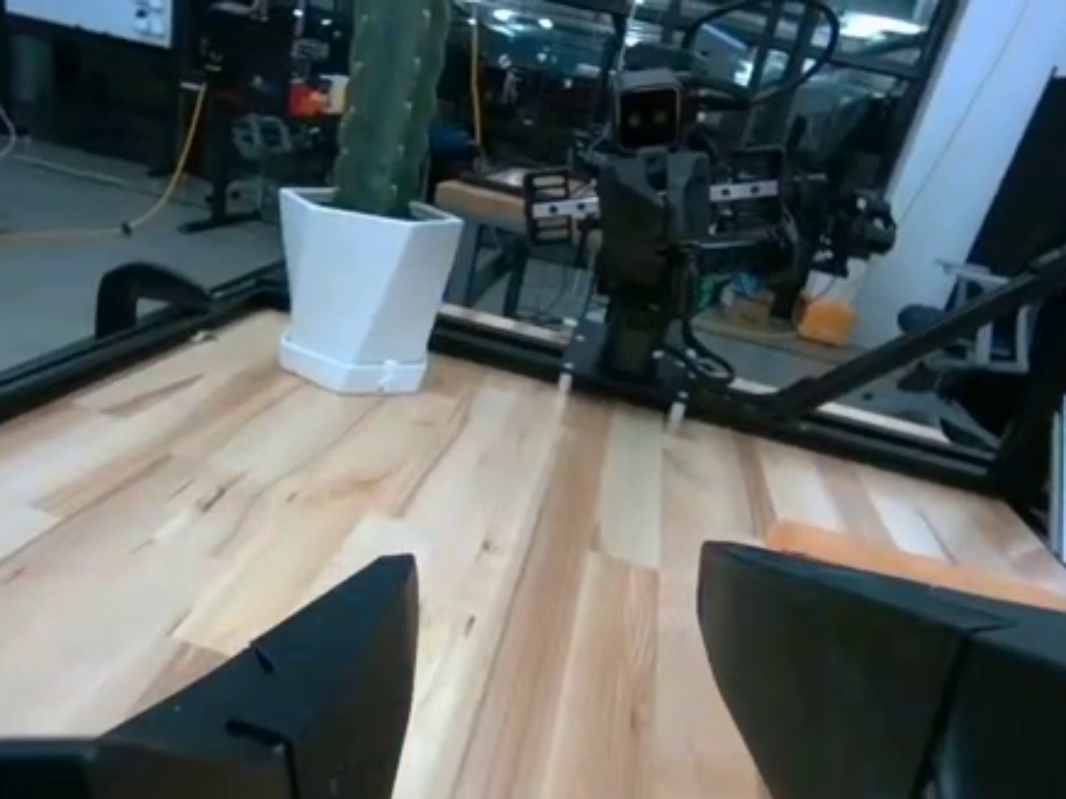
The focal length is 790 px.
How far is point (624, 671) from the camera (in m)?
0.40
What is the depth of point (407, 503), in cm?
51.0
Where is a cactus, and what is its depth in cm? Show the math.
Location: (402, 49)
Edge pixels: (348, 99), (435, 111)
Size in pixels = √((435 - 348)² + (111 - 99)²) = 88 px
True size ≈ 6.5 cm
Depth = focal length × true size / size in pixels = 790 × 6.5 / 88 = 58.4 cm
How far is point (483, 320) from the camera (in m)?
0.83
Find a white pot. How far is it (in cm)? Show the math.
Location: (368, 264)
Edge pixels: (345, 390), (370, 216)
Size in pixels = √((370 - 345)² + (390 - 216)²) = 176 px
True size ≈ 13.9 cm
Depth = focal length × true size / size in pixels = 790 × 13.9 / 176 = 62.4 cm
